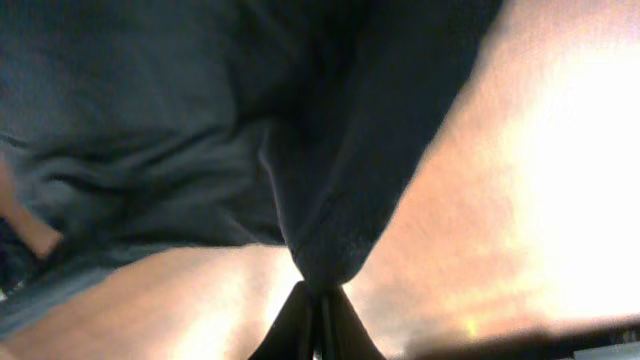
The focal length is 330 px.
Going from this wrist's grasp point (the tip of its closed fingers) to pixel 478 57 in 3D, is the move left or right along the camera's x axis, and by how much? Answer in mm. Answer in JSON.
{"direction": "right", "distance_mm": 130}

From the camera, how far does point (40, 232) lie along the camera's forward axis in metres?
0.537

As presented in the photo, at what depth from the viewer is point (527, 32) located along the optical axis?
24.7 cm

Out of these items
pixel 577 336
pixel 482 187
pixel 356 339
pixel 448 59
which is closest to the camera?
pixel 356 339

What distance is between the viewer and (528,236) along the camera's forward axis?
31.4 cm

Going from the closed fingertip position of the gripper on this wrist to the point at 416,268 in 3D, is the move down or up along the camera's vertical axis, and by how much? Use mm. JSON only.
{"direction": "down", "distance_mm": 67}

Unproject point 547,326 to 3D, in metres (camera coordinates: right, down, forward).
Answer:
(0.252, 0.161, 0.351)

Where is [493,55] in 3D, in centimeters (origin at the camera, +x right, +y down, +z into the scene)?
(14.2, -9.9, 25.9)

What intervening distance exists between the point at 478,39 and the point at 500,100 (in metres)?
0.055

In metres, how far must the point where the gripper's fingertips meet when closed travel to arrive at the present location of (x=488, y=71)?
0.253

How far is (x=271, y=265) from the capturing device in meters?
0.429

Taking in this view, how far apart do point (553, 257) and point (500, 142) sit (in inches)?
5.25

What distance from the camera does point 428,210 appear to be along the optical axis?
0.332 m

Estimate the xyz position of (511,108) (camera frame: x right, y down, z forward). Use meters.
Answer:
(0.164, -0.059, 0.271)

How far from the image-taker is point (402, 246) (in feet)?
1.179

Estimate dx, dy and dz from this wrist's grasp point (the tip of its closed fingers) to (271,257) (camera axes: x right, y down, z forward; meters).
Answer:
(-0.059, 0.068, 0.328)

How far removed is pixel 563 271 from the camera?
1.045 ft

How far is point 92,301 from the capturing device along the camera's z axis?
0.602 m

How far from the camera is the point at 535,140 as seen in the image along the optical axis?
0.276 metres

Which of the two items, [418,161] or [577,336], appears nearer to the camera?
[418,161]

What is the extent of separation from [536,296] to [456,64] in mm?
260

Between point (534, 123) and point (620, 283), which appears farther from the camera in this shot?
point (620, 283)

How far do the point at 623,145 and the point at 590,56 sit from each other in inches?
3.12

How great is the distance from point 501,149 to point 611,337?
0.235 meters

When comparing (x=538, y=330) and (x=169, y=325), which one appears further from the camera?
(x=169, y=325)

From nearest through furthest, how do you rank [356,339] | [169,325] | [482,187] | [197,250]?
[356,339] < [482,187] < [197,250] < [169,325]

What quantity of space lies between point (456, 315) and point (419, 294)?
0.050 m
